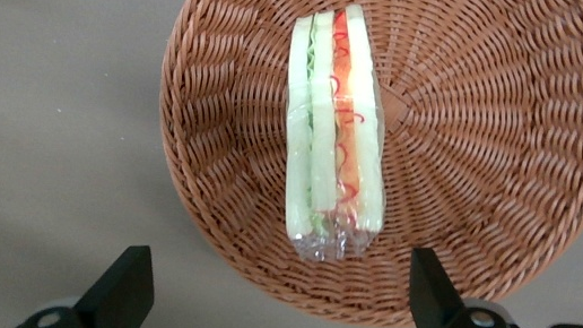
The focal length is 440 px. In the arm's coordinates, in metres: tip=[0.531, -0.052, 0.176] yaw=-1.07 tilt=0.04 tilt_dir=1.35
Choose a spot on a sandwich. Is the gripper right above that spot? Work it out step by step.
Sandwich: pixel (334, 131)
Where the gripper would land: (295, 204)
Gap right in the image ≈ 0.020 m
Gap up in the image ≈ 0.032 m
Image right, in the arm's axes = (cos(yaw), sin(yaw)) = (cos(-1.07), sin(-1.07)) = (0.480, -0.877)
Image up, in the arm's axes = (-sin(yaw), cos(yaw)) = (0.877, 0.480)
Move = gap right × image right + gap up × image up = 0.020 × (0.480, -0.877) + 0.032 × (0.877, 0.480) = (0.038, -0.002) m
New position = tip + move = (0.531, -0.052) + (0.038, -0.002) = (0.569, -0.054) m
Length of the move = √(0.038² + (-0.002)²) = 0.038 m
Lined up (within 0.02 m)? 0.038 ≥ 0.02, so no
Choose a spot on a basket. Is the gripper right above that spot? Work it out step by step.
Basket: pixel (495, 62)
Where the gripper would land: (295, 204)
Gap right in the image ≈ 0.134 m
Gap up in the image ≈ 0.067 m
Image right, in the arm's axes = (cos(yaw), sin(yaw)) = (cos(-1.07), sin(-1.07)) = (0.480, -0.877)
Image up, in the arm's axes = (-sin(yaw), cos(yaw)) = (0.877, 0.480)
Move = gap right × image right + gap up × image up = 0.134 × (0.480, -0.877) + 0.067 × (0.877, 0.480) = (0.123, -0.085) m
New position = tip + move = (0.531, -0.052) + (0.123, -0.085) = (0.654, -0.137) m
Length of the move = √(0.123² + (-0.085)²) = 0.150 m
Lined up (within 0.02 m)? 0.150 ≥ 0.02, so no
